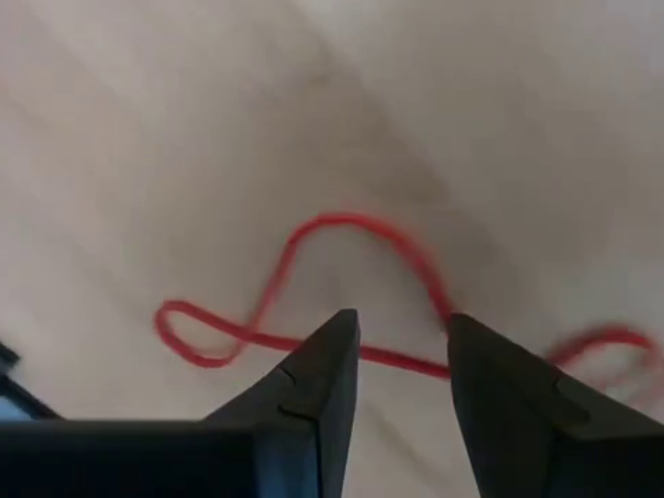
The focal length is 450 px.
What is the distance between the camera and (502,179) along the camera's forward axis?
8.7cm

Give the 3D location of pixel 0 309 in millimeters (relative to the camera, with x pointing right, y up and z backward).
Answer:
(-115, -21, -164)

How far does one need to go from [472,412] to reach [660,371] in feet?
0.162

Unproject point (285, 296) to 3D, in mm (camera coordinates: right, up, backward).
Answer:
(-12, -13, -120)

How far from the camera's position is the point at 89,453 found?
3.6 centimetres

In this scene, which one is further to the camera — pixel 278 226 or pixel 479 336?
pixel 278 226

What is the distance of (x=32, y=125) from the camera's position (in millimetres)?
117

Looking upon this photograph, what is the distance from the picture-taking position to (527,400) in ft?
0.209

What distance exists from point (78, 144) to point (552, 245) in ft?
0.376

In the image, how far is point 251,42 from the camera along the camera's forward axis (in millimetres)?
89

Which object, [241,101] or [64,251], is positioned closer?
[241,101]

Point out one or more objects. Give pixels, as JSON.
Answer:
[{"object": "strand", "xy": [403, 363]}]

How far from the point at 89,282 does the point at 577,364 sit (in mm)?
139

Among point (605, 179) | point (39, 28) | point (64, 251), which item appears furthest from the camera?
point (64, 251)

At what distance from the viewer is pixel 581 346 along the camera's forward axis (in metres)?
0.100

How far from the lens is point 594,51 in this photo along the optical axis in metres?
0.072

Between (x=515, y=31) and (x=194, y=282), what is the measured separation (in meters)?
0.099

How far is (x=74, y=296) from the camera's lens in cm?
14.8
